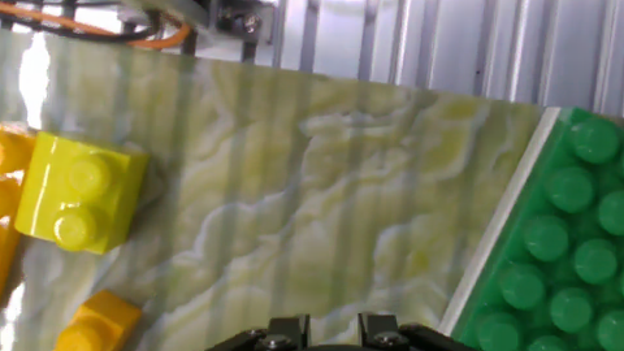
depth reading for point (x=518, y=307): 34 cm.
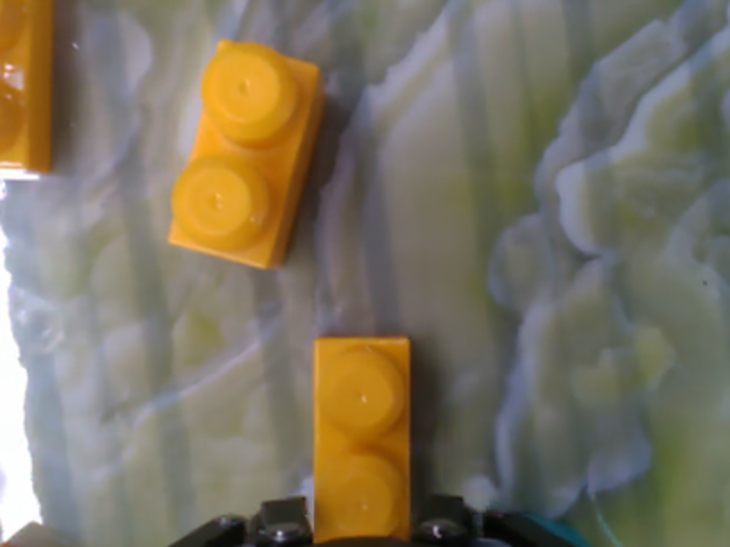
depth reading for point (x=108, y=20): 28 cm.
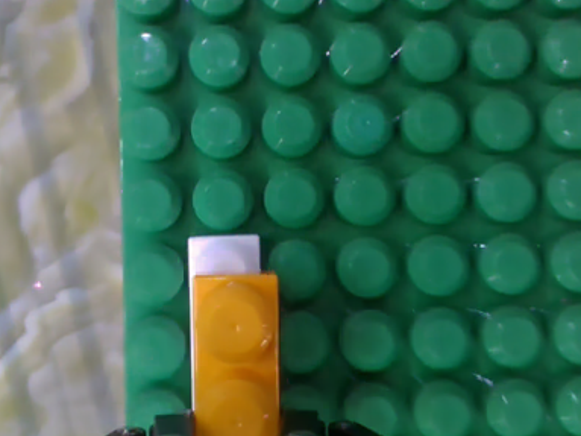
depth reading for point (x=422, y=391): 30 cm.
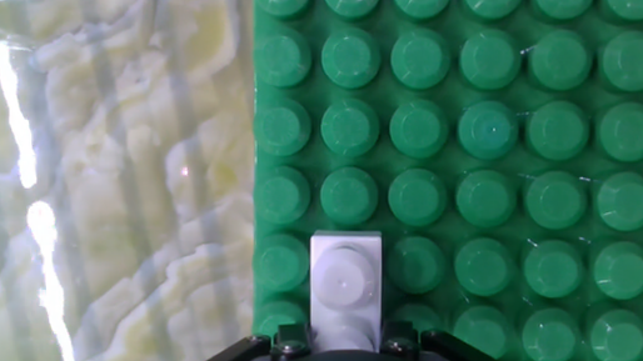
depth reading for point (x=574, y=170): 26 cm.
